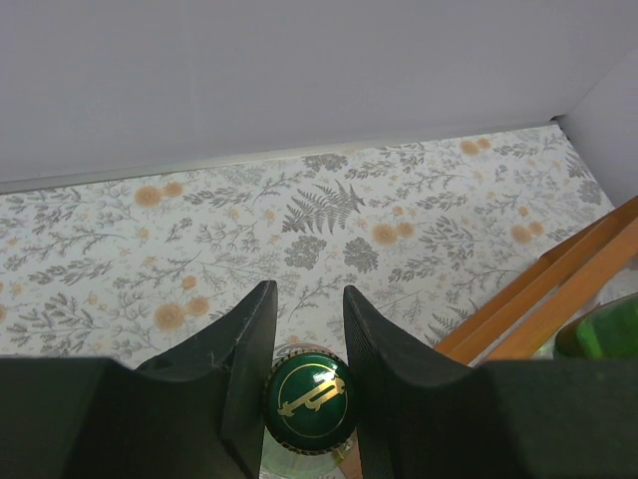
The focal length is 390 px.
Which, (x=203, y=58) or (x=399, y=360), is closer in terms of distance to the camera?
(x=399, y=360)

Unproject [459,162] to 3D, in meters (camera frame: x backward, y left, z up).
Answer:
(-0.761, -0.289, 0.158)

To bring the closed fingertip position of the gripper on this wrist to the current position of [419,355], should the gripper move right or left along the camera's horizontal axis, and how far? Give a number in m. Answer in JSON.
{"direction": "right", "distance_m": 0.023}

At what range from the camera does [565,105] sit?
2.780ft

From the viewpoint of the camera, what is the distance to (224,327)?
97mm

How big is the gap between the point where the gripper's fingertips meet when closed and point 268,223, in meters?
0.49

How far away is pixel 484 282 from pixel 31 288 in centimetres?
68.1

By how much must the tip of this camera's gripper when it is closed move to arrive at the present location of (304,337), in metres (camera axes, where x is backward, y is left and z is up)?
(-0.408, 0.008, -0.117)

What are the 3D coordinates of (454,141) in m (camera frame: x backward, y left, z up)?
(-0.786, -0.289, 0.206)

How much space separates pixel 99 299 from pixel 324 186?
1.284 feet

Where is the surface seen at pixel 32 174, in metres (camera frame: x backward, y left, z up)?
(-0.603, 0.435, 0.108)

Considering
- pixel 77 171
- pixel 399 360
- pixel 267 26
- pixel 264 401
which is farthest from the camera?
pixel 77 171

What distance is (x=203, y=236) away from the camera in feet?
1.98

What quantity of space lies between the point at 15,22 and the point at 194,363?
52.8cm

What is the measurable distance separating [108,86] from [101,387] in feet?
1.93

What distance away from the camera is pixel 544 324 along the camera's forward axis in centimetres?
29.6

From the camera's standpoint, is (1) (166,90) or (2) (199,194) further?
(2) (199,194)

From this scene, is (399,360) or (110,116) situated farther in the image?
(110,116)

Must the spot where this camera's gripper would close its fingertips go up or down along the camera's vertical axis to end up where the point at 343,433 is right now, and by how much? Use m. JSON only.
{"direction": "down", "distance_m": 0.032}

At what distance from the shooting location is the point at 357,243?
2.105ft

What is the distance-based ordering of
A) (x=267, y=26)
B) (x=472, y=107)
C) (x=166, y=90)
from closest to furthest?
(x=267, y=26)
(x=166, y=90)
(x=472, y=107)

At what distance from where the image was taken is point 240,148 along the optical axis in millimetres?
682

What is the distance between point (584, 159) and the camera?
85.8 centimetres

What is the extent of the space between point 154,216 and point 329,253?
28.0 cm

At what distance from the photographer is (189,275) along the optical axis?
0.57m

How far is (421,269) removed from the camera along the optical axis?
25.15 inches

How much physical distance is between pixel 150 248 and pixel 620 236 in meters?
0.57
